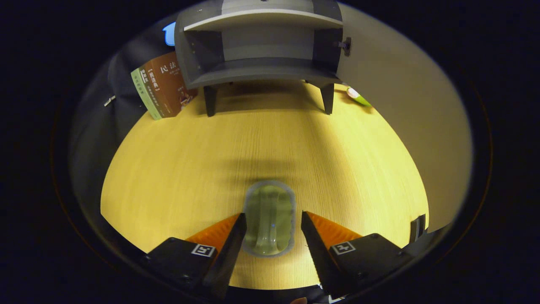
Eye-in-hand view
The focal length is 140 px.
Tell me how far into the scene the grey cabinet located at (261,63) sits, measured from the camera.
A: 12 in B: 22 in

A

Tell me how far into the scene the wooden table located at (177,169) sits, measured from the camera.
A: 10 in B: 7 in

A

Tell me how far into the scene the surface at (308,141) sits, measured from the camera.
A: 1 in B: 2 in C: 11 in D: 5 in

C

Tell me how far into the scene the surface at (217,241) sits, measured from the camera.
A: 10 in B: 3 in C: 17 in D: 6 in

B

